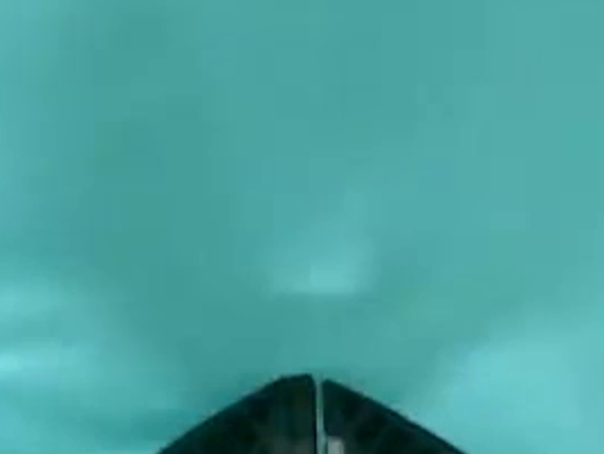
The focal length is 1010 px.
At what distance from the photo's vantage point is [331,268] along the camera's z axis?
0.12 meters

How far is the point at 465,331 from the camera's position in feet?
0.42

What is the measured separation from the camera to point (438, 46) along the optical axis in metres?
0.12

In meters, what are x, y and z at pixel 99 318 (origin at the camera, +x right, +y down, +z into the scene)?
(-0.025, 0.011, 0.127)

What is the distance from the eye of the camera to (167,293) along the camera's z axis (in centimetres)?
12.6

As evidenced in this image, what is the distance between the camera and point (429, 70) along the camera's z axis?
0.12m

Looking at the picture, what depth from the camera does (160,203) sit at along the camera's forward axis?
122 mm

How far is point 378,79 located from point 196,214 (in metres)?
0.03

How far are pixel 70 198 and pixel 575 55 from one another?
6.2 cm

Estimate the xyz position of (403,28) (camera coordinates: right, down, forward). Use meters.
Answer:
(0.011, -0.023, 0.115)

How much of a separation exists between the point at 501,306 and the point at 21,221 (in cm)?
6.0

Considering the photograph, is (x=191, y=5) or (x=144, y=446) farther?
(x=144, y=446)

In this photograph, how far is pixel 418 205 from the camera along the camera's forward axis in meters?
0.12

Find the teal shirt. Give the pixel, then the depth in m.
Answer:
(407,73), 0.117 m

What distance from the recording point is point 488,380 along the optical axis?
0.431 ft
